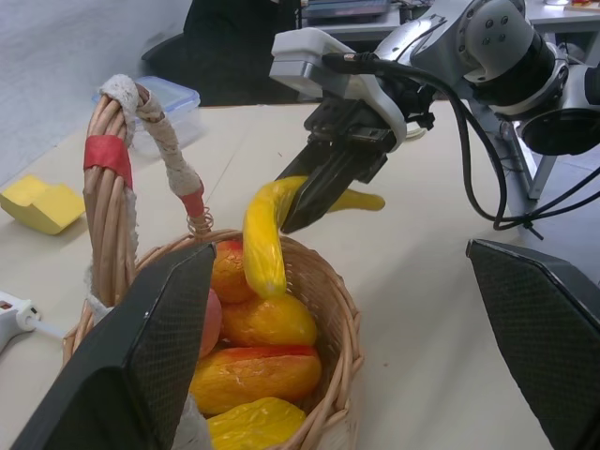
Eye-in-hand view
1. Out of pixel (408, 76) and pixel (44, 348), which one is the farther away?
pixel (44, 348)
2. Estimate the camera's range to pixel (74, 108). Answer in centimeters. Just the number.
72.1
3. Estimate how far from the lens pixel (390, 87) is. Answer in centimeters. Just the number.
24.9
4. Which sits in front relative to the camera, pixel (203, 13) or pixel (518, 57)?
pixel (518, 57)
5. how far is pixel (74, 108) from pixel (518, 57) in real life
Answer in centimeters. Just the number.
76.6
